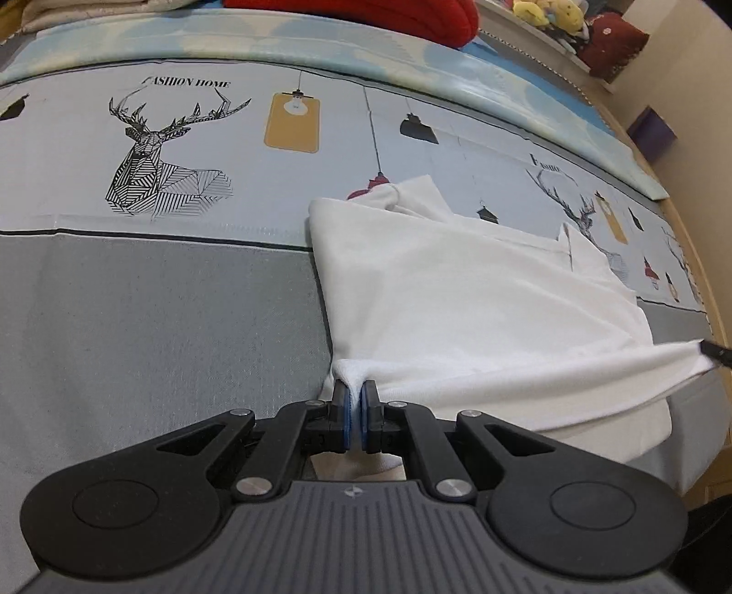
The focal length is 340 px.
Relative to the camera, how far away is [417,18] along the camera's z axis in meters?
0.541

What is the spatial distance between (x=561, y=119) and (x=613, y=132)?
0.539m

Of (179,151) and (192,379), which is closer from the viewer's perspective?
(192,379)

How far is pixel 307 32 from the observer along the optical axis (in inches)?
18.58

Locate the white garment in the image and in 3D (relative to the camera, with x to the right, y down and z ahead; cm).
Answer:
(456, 293), at (8.0, -1.0, 26.6)

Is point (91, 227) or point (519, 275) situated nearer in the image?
point (91, 227)

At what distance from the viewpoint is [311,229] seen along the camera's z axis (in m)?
0.264

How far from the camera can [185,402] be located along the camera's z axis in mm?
198

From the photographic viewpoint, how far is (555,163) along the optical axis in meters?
0.528

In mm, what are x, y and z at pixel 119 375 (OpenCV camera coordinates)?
(-163, 49, 189)

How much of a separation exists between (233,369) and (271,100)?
0.325 metres

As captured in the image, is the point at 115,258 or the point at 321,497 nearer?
the point at 321,497

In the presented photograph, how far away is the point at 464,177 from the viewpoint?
15.66 inches

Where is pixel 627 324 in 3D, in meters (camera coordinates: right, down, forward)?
(0.367, 0.026, 0.354)

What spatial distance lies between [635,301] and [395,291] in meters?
0.433

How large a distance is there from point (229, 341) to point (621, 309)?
1.551 feet

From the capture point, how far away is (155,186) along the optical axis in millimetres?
258

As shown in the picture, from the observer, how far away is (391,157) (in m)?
0.368
